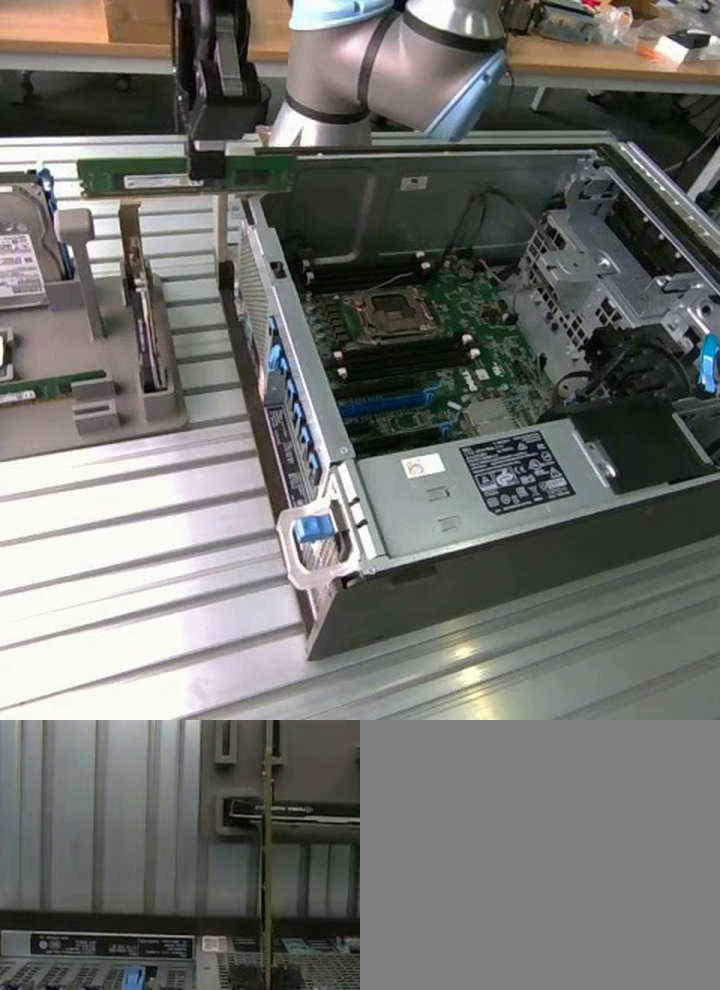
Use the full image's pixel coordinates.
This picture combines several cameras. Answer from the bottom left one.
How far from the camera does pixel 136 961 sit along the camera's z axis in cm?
40.8

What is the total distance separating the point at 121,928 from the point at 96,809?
0.300 feet

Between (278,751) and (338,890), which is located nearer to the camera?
(278,751)

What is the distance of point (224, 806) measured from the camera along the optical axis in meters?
0.373

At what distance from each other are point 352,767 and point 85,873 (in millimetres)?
218

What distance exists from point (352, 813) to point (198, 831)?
0.413ft

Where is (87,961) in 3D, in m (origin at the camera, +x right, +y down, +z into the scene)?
(-0.066, 0.077, 0.405)

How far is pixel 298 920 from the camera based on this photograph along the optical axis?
40.6cm

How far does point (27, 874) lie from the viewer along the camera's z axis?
424mm

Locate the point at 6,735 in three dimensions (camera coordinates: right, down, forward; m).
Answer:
(-0.129, -0.090, 0.414)

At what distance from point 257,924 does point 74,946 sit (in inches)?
5.33

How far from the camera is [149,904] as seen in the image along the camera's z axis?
0.422 meters

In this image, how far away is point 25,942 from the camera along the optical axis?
0.411 meters

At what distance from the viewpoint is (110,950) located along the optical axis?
410 millimetres

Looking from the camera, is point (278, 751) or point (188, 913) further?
point (188, 913)

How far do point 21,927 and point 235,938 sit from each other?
157 millimetres

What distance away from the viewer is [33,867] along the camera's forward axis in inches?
16.65

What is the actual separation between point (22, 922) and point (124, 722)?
0.166 m

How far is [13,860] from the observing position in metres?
0.423

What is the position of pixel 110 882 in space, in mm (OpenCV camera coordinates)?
(-52, 20, 422)
